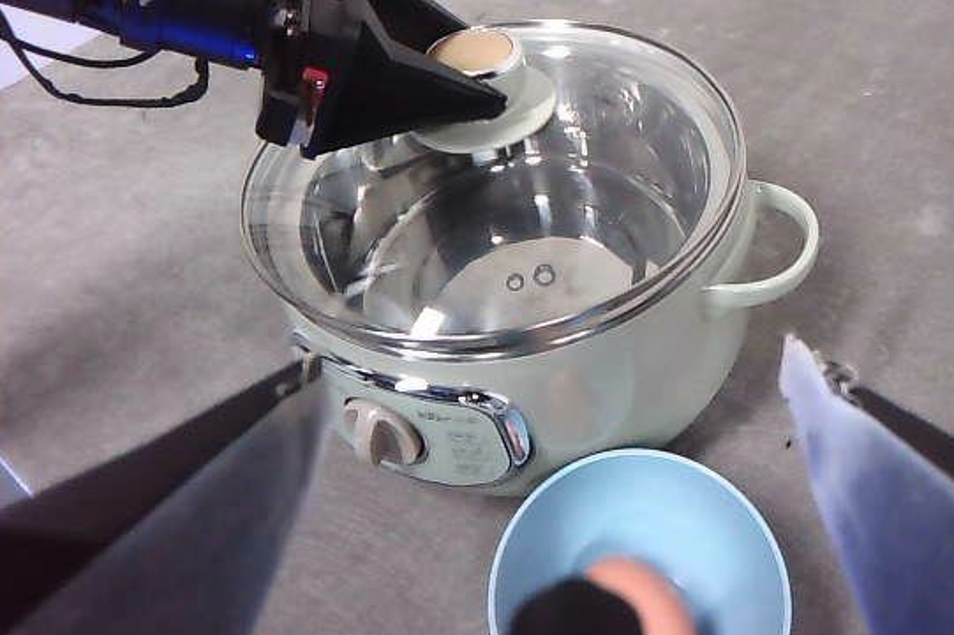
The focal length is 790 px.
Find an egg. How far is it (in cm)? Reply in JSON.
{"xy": [642, 590], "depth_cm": 33.3}
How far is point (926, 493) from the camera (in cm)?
9.4
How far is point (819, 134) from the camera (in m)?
0.58
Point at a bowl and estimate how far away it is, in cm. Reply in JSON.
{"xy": [551, 540], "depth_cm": 36.1}
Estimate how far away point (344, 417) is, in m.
0.35
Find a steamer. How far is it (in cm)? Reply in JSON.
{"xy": [658, 366], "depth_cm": 34.3}
